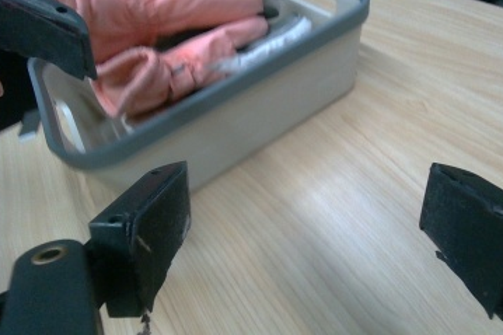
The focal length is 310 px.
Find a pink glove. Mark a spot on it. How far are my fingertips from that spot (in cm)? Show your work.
Where the fingertips would meet: pixel (299, 184), depth ≈ 11.2 cm
Pink glove: pixel (146, 79), depth ≈ 21.8 cm
Forward = object depth − fingertip depth = 21.8 − 11.2 = 10.6 cm
Right of the fingertips ≈ -10.1 cm
Down from the fingertips ≈ -6.9 cm
Straight-line distance = √(forward² + right² + down²) = √(10.6² + (-10.1)² + (-6.9)²) = 16.2 cm
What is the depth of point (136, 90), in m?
0.22
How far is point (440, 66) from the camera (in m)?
0.31
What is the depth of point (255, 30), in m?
0.27
